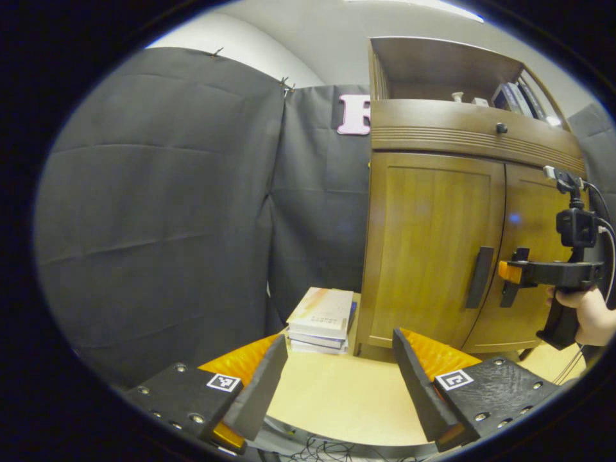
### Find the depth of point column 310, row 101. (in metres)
Estimated at 0.992 metres.

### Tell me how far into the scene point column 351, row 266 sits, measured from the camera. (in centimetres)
Looks like 99.2 centimetres.

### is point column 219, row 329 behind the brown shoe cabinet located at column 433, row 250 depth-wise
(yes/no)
yes

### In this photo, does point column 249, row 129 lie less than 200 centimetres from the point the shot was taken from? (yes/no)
yes

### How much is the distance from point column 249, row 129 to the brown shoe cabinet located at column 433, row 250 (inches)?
About 38.5 inches.

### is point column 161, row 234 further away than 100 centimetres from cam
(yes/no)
no

